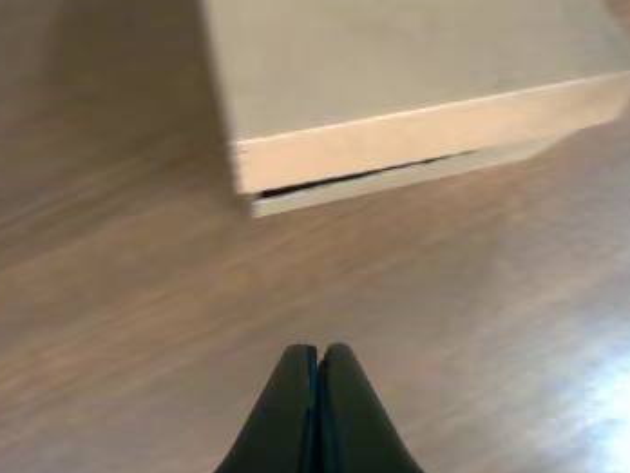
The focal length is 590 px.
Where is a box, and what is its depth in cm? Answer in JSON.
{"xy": [419, 44], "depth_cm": 27.7}
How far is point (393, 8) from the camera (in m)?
0.289
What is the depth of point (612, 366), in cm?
37.4
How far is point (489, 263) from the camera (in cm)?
38.4
